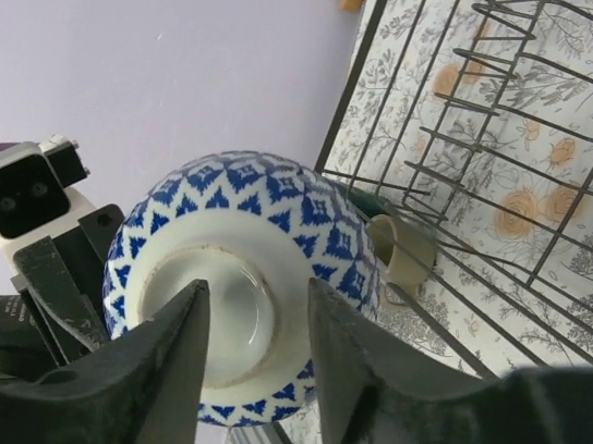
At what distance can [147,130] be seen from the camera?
716 millimetres

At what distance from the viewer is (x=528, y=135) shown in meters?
0.384

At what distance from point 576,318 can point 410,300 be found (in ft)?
0.512

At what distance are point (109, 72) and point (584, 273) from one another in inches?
25.45

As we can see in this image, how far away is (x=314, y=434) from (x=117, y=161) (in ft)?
1.575

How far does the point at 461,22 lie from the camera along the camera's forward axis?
49.7 centimetres

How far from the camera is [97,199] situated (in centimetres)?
70.4

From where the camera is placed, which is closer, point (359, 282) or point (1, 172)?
point (359, 282)

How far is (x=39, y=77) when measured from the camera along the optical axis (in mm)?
651

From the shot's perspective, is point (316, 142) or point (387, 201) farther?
point (316, 142)

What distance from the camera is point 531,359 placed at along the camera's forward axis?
13.18 inches

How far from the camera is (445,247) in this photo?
43.8 cm

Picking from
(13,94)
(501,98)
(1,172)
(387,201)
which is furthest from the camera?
(13,94)

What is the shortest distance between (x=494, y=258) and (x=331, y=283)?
270 millimetres

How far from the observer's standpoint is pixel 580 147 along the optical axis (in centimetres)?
34.0

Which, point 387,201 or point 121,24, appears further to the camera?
point 121,24

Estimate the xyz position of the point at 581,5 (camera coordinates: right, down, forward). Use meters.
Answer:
(0.211, -0.161, 0.367)

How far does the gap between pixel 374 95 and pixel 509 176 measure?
28.2 centimetres

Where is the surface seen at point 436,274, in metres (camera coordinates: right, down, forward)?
(0.124, 0.048, 0.431)

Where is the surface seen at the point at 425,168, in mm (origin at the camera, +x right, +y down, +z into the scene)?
(128, -54, 485)

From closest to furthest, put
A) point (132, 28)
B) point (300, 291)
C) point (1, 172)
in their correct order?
point (300, 291)
point (1, 172)
point (132, 28)

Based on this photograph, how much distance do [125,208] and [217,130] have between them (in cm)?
19.2

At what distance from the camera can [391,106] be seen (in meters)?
0.583
